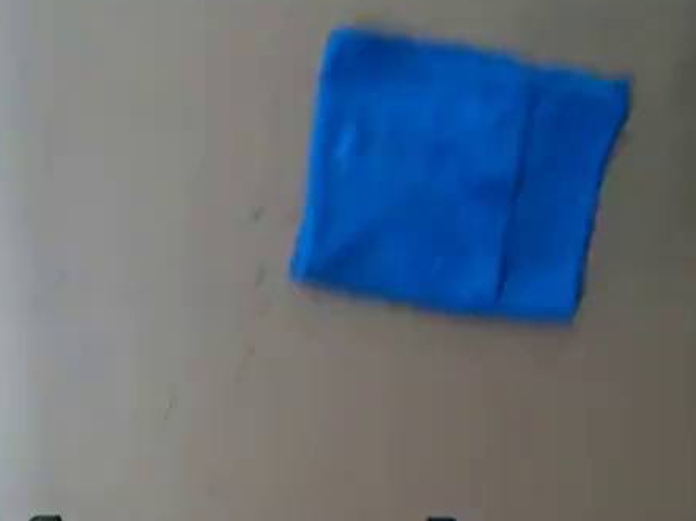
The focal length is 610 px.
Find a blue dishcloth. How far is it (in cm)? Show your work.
Position in the image: (457, 164)
Edges: (312, 149), (594, 207)
Size in the image = √((594 - 312)² + (207 - 149)²) = 288 px
True size ≈ 17.0 cm
Distance = focal length · true size / size in the image = 610 · 17.0 / 288 = 36.0 cm
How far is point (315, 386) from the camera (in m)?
0.372
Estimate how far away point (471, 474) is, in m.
0.388
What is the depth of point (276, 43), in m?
0.336
